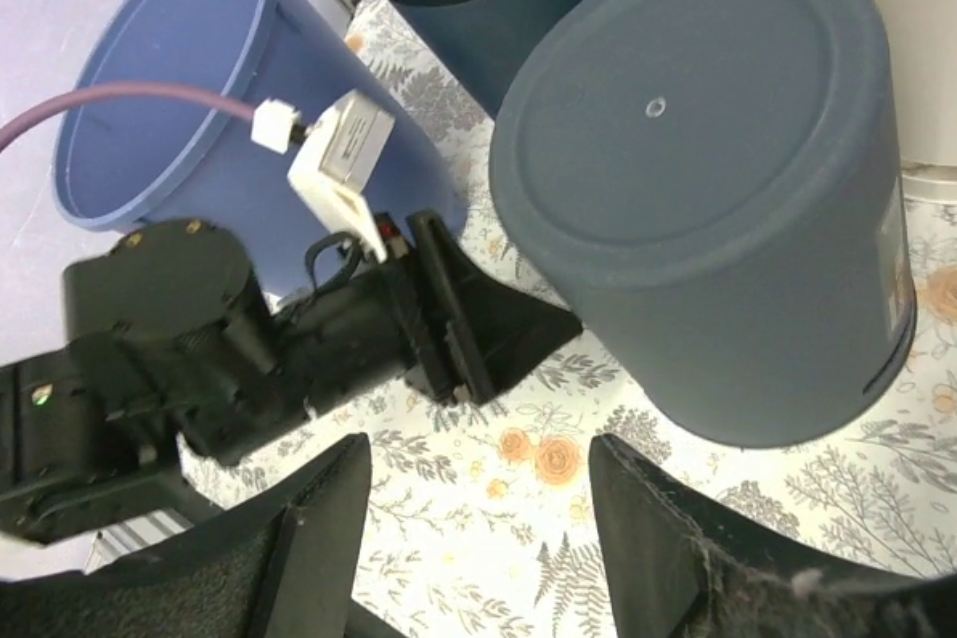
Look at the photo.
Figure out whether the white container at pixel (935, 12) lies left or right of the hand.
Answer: Right
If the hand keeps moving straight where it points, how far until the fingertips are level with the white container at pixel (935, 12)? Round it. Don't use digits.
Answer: Twenty-three centimetres
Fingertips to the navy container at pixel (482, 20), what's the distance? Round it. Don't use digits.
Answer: Twenty-seven centimetres
